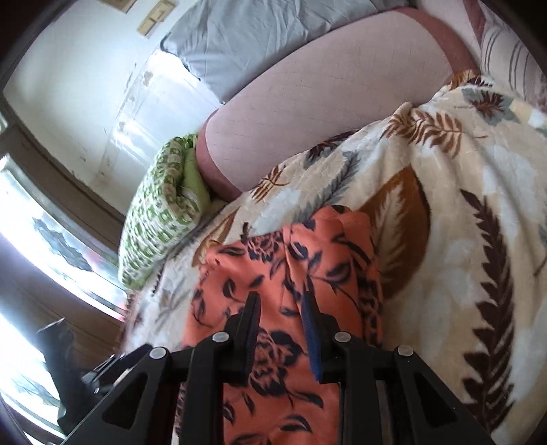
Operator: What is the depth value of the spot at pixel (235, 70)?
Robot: The spot at pixel (235, 70) lies at roughly 17.0 inches from the camera.
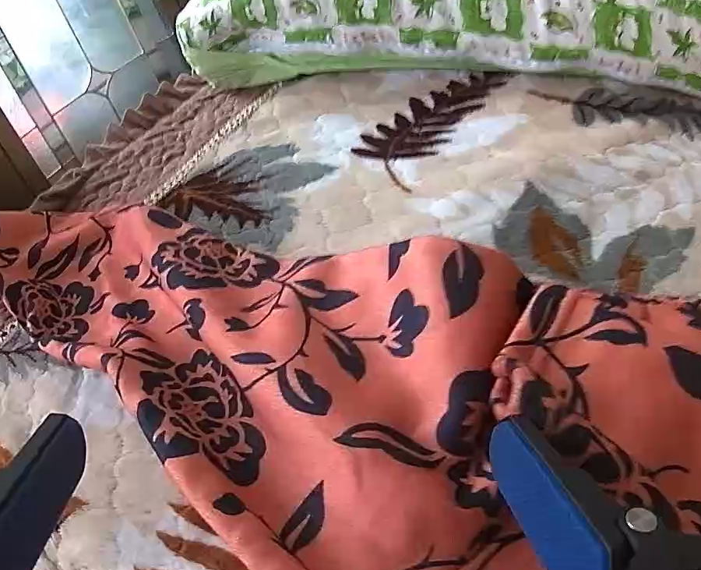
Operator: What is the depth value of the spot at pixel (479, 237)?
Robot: The spot at pixel (479, 237) lies at roughly 10.1 inches from the camera.
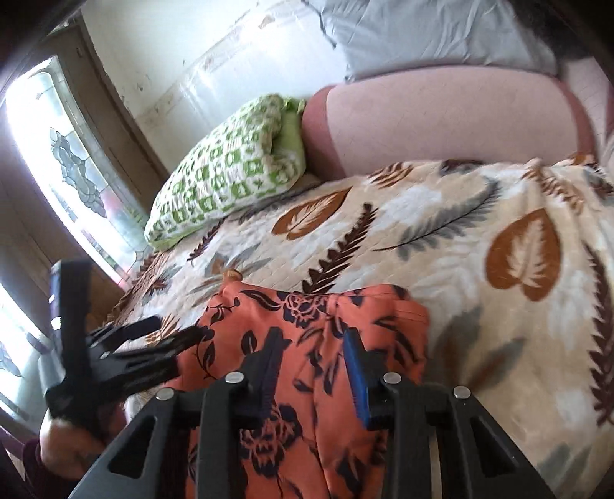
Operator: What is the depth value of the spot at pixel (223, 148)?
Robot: The spot at pixel (223, 148) lies at roughly 18.3 inches from the camera.
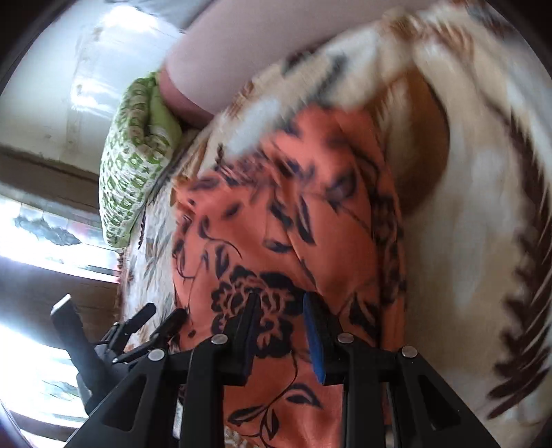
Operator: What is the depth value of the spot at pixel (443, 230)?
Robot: The spot at pixel (443, 230) lies at roughly 4.5 inches from the camera.
